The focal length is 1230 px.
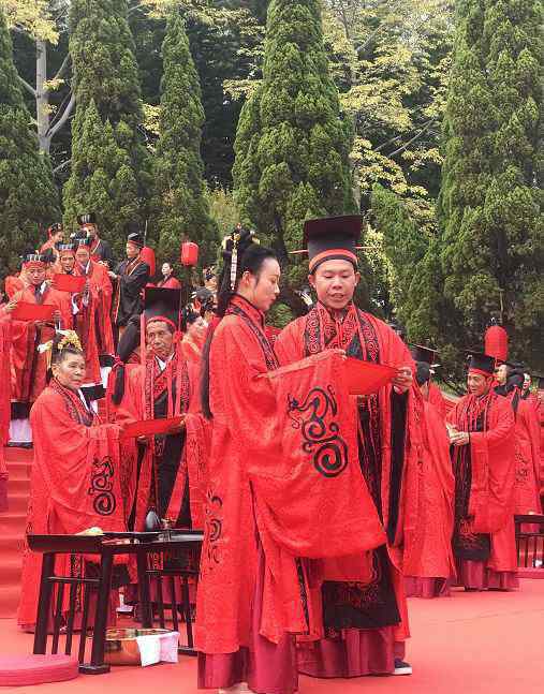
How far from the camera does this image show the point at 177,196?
71.9 feet

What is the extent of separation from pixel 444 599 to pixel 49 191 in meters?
13.4

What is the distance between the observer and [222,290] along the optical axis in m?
5.57

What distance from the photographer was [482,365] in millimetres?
10984

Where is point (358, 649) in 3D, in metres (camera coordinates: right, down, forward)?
(0.41, 1.44, 5.82)

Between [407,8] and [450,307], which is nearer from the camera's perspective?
[450,307]

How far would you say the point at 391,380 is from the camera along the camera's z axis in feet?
18.3

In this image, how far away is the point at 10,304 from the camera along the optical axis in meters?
11.1

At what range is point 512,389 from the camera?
1392 centimetres

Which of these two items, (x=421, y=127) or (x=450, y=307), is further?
(x=421, y=127)

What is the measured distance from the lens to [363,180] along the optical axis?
24.8 metres

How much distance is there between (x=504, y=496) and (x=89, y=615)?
4.49m

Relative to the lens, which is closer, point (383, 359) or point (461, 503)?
point (383, 359)

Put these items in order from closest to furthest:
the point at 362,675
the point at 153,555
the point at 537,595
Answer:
the point at 362,675
the point at 153,555
the point at 537,595

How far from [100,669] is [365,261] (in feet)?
48.7

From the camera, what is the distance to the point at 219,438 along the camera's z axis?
5301mm

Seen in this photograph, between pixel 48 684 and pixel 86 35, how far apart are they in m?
17.5

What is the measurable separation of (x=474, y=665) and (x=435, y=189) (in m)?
21.2

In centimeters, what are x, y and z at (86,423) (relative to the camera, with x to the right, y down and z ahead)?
(-117, 48, 775)

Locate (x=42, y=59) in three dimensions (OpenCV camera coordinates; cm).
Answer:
(-454, -568, 2425)

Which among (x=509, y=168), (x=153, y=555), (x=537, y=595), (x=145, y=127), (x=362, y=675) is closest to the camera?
(x=362, y=675)

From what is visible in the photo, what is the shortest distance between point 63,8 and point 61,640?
20.3m

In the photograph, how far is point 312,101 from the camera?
2000cm
